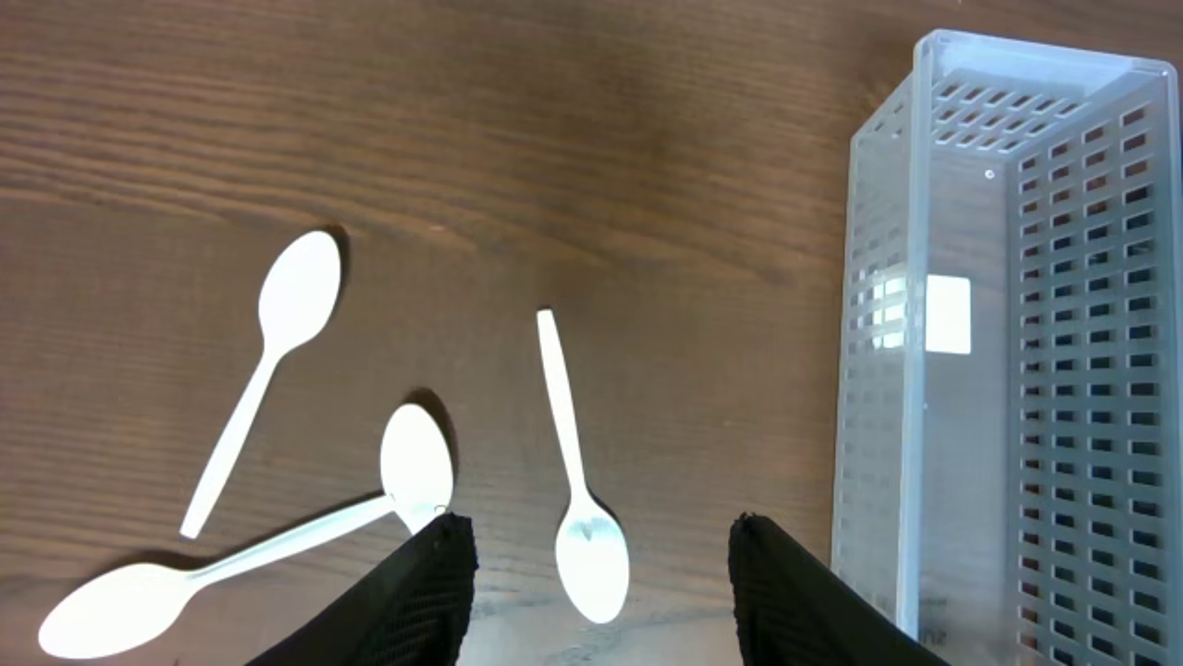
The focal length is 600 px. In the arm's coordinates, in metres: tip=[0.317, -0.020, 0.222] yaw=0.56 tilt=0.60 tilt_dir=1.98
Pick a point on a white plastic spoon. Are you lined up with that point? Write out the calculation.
White plastic spoon: at (588, 542)
Going straight down, the gripper lands at: (547, 456)
Error right in the image ≈ 0.023 m
Error up in the image ≈ -0.045 m
Image right, in the arm's axes = (cos(yaw), sin(yaw)) = (cos(0.56), sin(0.56)) = (0.847, 0.531)
Image up, in the arm's axes = (-sin(yaw), cos(yaw)) = (-0.531, 0.847)
Move = error right × image right + error up × image up = 0.023 × (0.847, 0.531) + (-0.045) × (-0.531, 0.847) = (0.043, -0.026) m
Target = tip + move = (0.317, -0.020) + (0.043, -0.026) = (0.360, -0.046) m
Length of the move = √(0.043² + (-0.026)²) = 0.050 m
Lined up (within 0.02 m)? 0.050 ≥ 0.02, so no
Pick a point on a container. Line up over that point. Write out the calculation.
Container: at (1008, 515)
Going straight down, the gripper lands at: (547, 456)
Error right in the image ≈ 0.264 m
Error up in the image ≈ -0.031 m
Image right, in the arm's axes = (cos(yaw), sin(yaw)) = (cos(0.56), sin(0.56)) = (0.847, 0.531)
Image up, in the arm's axes = (-sin(yaw), cos(yaw)) = (-0.531, 0.847)
Move = error right × image right + error up × image up = 0.264 × (0.847, 0.531) + (-0.031) × (-0.531, 0.847) = (0.240, 0.114) m
Target = tip + move = (0.317, -0.020) + (0.240, 0.114) = (0.557, 0.094) m
Length of the move = √(0.240² + 0.114²) = 0.266 m
Lined up before moving (within 0.02 m)? 0.266 ≥ 0.02, so no
